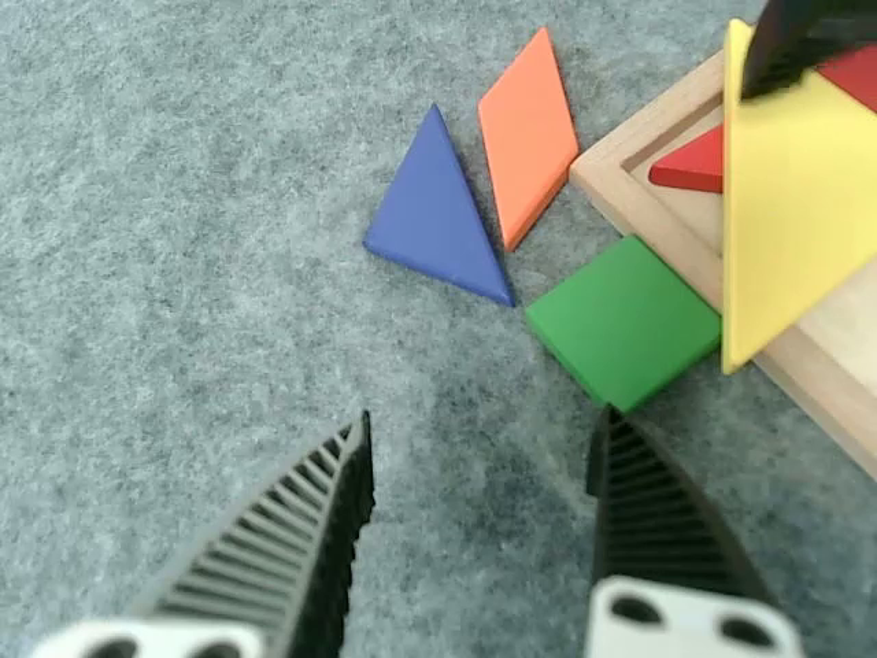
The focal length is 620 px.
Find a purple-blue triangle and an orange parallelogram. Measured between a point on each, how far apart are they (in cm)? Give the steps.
Purple-blue triangle: pixel (436, 211), depth ≈ 17.4 cm
Orange parallelogram: pixel (528, 130), depth ≈ 17.6 cm
Offset across the image ≈ 3.5 cm
Depth offset = 17.6 − 17.4 = 0.2 cm
Distance = √(offset across the image² + depth offset²) = √(3.5² + 0.2²) = 3.5 cm
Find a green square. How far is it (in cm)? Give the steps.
Position in the image: (624, 322)
Edge pixels: (565, 367), (683, 282)
Size in the image = √((683 − 565)² + (367 − 282)²) = 145 px
Actual size ≈ 3.6 cm
Depth = focal length × actual size ÷ size in the image = 620 × 3.6 ÷ 145 = 15.4 cm
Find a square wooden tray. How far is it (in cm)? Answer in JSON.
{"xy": [624, 170], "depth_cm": 17.1}
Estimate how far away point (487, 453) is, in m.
0.158
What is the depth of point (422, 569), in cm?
15.1
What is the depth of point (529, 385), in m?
0.162
